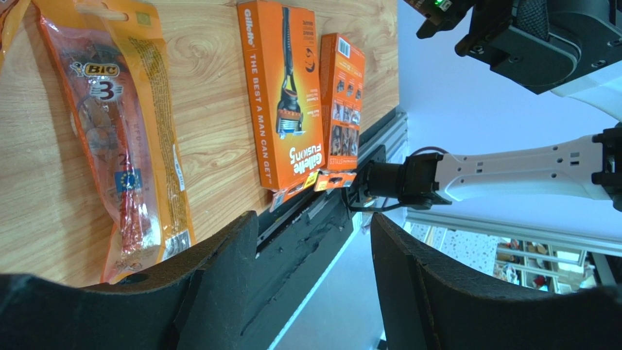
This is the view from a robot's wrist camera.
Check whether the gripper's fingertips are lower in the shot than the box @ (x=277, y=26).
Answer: Yes.
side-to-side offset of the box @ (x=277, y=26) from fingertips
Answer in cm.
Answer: Left 3.7 centimeters.
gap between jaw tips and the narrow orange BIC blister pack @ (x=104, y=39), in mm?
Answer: 160 millimeters.
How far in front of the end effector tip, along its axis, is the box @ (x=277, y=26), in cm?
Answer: 21.6 centimeters.
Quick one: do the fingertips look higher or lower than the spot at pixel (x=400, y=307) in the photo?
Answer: Higher.
